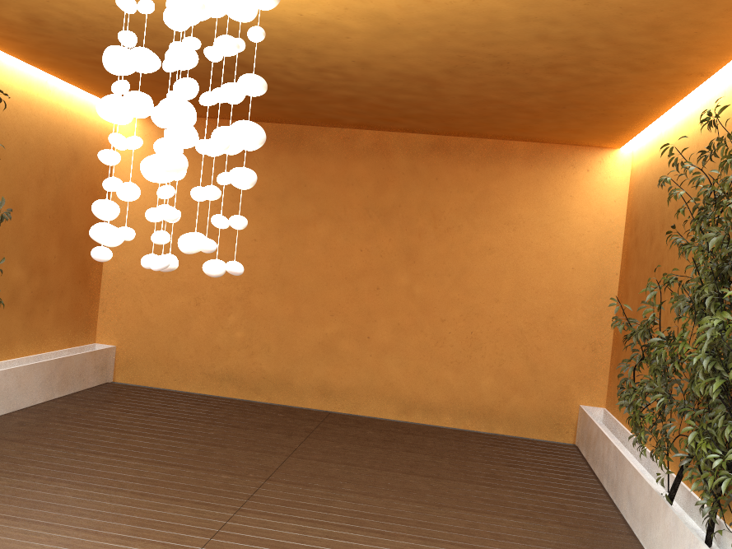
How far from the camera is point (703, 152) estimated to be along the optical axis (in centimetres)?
430

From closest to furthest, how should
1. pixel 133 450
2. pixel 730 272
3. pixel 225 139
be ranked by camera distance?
1. pixel 225 139
2. pixel 730 272
3. pixel 133 450

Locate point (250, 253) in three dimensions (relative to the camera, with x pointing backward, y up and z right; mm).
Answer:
(-7863, 231, -1247)

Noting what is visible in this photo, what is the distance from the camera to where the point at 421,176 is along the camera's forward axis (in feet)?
25.0

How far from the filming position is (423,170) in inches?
300

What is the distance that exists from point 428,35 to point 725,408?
2.61 meters

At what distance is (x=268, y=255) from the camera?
784 cm

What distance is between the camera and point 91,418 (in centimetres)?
631

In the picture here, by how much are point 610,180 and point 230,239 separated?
4.00 meters

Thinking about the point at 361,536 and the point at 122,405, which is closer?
the point at 361,536

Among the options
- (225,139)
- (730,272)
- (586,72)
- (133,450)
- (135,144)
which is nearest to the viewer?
(225,139)

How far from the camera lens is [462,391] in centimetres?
757

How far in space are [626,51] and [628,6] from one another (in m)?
0.72

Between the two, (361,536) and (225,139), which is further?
(361,536)

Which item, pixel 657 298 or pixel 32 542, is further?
pixel 657 298

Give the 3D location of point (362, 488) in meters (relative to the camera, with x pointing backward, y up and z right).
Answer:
(-5.18, -1.52, -0.02)

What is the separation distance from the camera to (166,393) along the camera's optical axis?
7718 millimetres

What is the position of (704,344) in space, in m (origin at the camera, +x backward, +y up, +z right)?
(-3.28, -0.31, 1.50)

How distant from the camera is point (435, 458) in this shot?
6.21 meters

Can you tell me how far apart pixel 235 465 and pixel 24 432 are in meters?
1.73

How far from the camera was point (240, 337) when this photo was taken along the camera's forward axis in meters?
7.88

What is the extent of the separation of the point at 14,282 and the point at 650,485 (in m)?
5.43

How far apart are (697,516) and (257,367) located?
4695 millimetres
